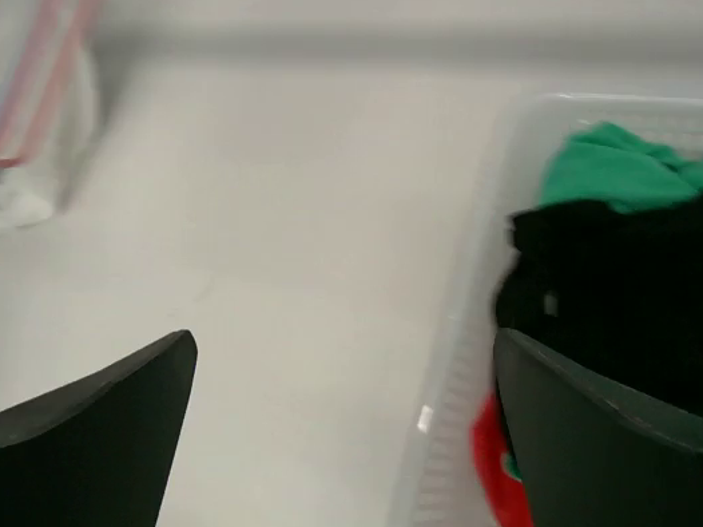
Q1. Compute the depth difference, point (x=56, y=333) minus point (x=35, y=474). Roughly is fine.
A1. 20 in

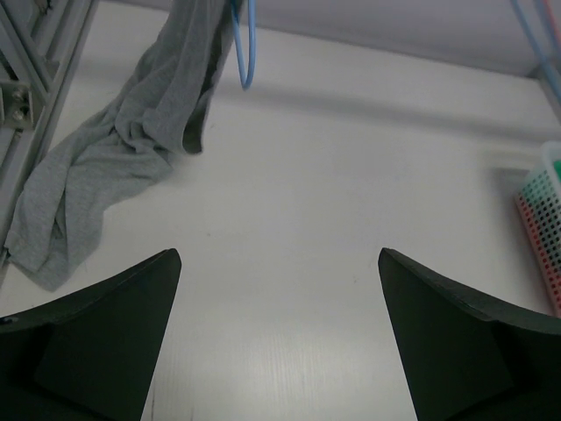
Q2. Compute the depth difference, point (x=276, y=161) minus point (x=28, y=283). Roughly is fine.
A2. 6 in

